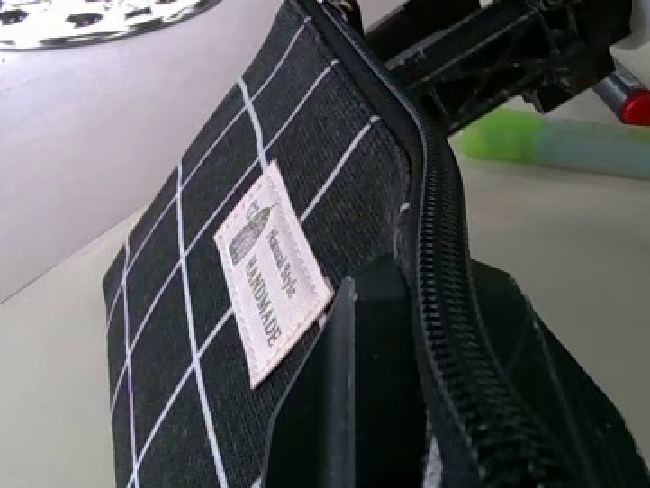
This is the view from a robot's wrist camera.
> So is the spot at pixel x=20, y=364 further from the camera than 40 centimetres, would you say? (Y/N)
N
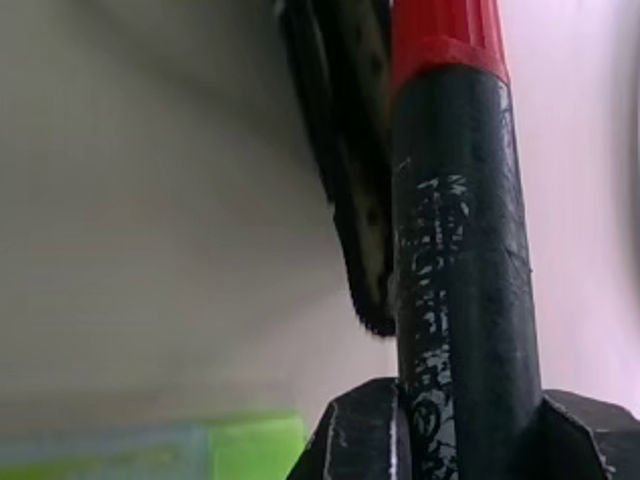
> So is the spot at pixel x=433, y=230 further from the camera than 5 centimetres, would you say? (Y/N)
Y
